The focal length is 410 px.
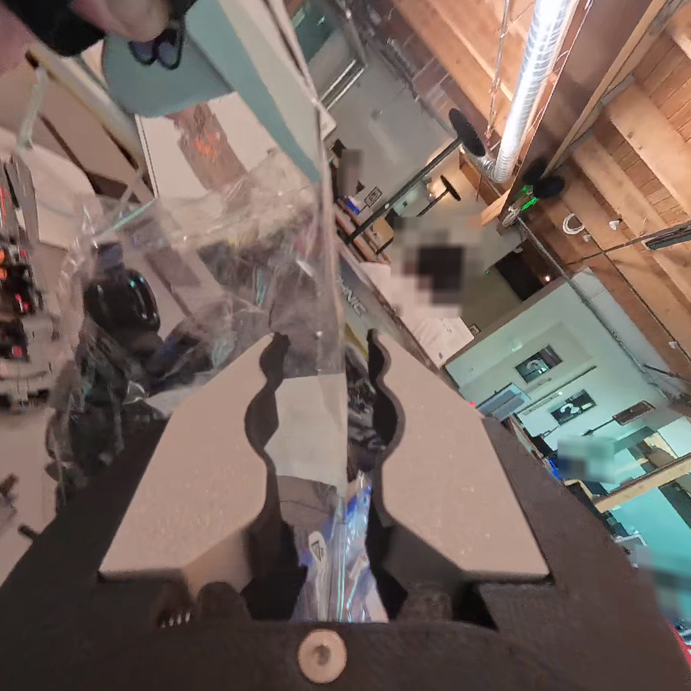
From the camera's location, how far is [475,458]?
8.3 cm

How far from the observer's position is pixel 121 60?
0.14 metres

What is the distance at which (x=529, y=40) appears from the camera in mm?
3322

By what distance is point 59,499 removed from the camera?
0.21m

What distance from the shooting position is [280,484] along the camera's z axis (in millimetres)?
167

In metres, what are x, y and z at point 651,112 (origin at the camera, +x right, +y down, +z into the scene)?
(2.750, -2.061, 3.979)

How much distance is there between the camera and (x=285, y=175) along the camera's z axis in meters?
0.16

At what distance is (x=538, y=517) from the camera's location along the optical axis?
7.1cm

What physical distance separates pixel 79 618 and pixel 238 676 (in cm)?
2.6

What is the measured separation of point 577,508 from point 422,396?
0.04 m

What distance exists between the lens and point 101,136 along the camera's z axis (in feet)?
2.80

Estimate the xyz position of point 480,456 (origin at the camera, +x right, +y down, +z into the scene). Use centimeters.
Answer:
(2.8, 2.3, 8.4)

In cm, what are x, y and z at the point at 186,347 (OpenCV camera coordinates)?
(-6.1, 0.2, 15.4)

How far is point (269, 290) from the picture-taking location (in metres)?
0.15
